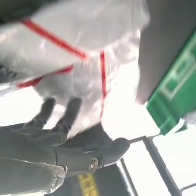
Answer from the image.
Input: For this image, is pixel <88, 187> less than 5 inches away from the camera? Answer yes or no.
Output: no
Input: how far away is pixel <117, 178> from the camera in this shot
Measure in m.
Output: Around 0.285 meters.
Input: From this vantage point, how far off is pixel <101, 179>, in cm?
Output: Around 28.0 centimeters.
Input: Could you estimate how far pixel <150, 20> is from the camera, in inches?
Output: 9.4 inches or so.
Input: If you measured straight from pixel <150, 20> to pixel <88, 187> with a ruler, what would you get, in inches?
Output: approx 10.2 inches
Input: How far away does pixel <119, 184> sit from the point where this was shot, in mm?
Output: It's about 281 millimeters away.
